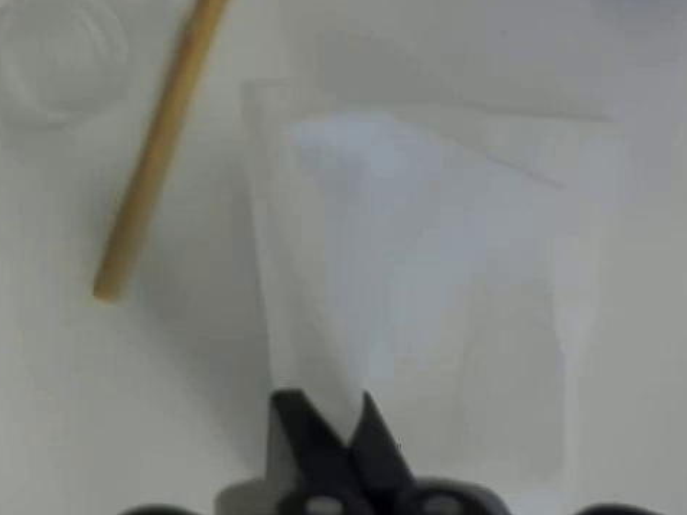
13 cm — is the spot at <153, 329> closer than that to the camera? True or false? False.
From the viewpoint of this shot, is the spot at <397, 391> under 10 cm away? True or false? False.
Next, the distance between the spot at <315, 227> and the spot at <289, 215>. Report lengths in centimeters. 0.4 cm.
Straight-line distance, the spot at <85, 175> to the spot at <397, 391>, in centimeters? 7.8 cm.
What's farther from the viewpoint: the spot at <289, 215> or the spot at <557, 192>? The spot at <557, 192>.
